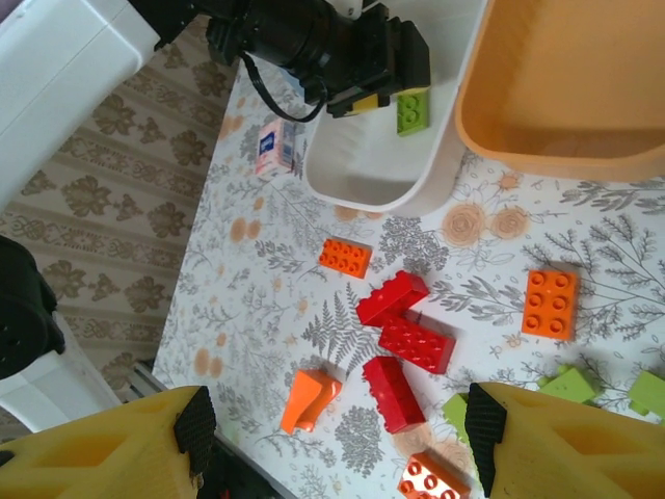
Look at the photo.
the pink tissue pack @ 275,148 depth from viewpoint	55 centimetres
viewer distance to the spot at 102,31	22 centimetres
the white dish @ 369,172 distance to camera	46 centimetres
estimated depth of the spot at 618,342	27 centimetres
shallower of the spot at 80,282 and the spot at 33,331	The spot at 33,331
